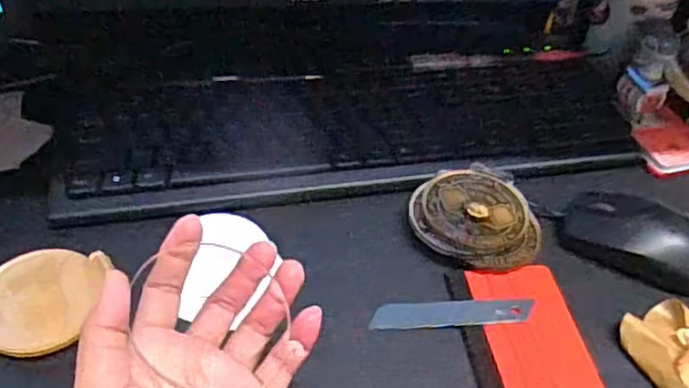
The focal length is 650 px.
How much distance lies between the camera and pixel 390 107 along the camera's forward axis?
0.529m

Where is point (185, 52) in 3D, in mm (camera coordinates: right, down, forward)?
(-131, -116, 535)

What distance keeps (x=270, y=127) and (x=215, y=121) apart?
4.4cm

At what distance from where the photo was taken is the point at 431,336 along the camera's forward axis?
0.404 metres

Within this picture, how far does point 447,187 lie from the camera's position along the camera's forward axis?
473 mm

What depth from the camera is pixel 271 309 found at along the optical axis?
0.320 m

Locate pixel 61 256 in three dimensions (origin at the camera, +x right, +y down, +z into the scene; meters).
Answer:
(-0.182, 0.040, 0.414)

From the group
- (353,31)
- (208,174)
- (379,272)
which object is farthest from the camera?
(353,31)

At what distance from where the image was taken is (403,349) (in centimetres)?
39.8

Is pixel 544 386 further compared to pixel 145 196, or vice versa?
pixel 145 196

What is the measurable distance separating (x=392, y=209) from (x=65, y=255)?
8.75 inches

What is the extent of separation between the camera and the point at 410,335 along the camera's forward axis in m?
0.405

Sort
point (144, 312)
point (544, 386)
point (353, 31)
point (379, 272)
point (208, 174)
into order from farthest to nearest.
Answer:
point (353, 31) > point (208, 174) > point (379, 272) > point (544, 386) > point (144, 312)

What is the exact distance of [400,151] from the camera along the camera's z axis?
0.503m

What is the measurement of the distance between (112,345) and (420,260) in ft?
0.750

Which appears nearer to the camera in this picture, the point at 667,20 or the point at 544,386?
the point at 544,386

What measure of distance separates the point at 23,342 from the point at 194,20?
0.281 m

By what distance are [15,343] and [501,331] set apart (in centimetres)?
29.5

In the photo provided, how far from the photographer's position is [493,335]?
0.401 m

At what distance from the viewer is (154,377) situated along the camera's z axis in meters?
0.280

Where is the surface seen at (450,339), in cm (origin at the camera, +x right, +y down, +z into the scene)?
(6.5, 9.0, 40.2)

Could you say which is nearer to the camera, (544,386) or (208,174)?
(544,386)

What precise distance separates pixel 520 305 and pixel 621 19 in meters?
0.305
